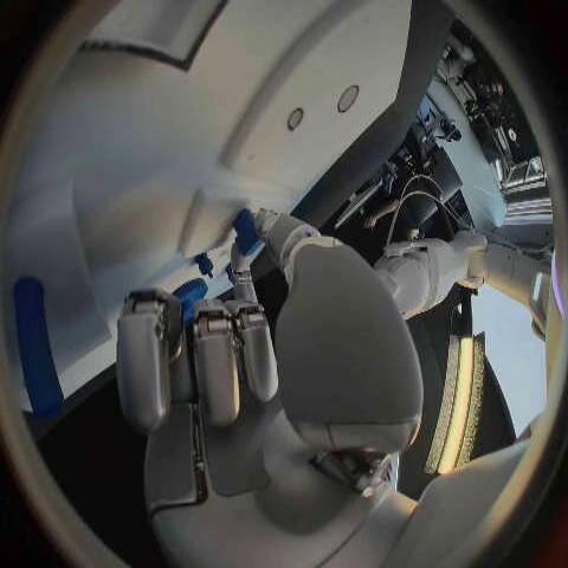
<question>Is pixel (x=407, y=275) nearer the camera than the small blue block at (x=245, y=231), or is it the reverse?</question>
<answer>the small blue block at (x=245, y=231)</answer>
